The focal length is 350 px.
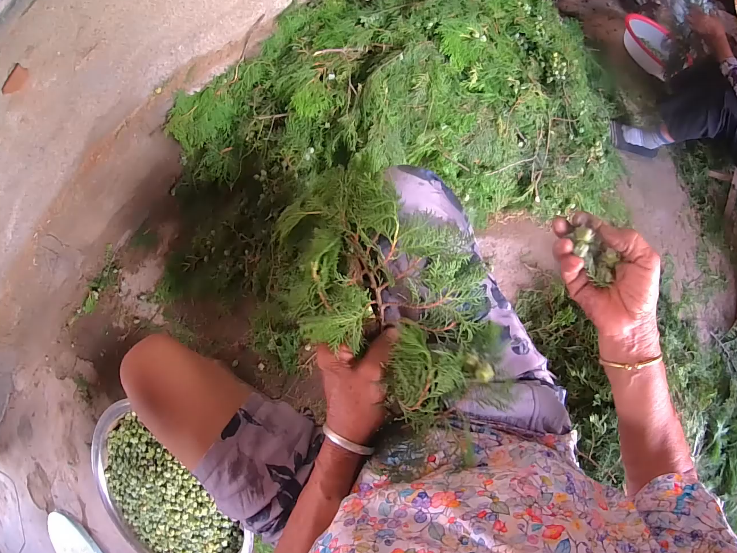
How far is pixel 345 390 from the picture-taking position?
0.970ft

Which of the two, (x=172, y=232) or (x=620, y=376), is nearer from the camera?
(x=620, y=376)

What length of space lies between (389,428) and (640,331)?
26.2cm

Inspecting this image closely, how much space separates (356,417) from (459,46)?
2.372 feet

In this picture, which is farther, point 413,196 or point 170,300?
point 170,300

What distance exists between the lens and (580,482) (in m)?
0.21

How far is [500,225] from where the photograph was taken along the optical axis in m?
0.77

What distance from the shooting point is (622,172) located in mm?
787

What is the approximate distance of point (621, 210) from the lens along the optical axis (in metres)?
0.75

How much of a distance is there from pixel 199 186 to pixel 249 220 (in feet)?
0.62

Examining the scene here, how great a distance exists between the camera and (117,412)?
614mm

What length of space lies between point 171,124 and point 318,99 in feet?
1.14

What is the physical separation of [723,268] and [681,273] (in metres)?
0.27

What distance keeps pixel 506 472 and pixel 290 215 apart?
379mm

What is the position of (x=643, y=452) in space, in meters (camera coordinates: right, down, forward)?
(0.263, 0.173, 0.230)

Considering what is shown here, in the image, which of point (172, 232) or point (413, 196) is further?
point (172, 232)

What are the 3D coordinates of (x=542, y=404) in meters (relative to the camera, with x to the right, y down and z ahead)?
(0.175, 0.131, 0.309)

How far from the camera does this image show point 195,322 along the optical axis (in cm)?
77.3

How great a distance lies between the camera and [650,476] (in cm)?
22.0

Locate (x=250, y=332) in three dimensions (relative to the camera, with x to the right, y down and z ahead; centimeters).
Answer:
(-26.8, 12.0, 74.7)

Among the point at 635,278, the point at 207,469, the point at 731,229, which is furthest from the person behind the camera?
the point at 731,229

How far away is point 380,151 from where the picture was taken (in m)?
0.66

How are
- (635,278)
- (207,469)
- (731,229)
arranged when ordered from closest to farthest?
(635,278) → (207,469) → (731,229)
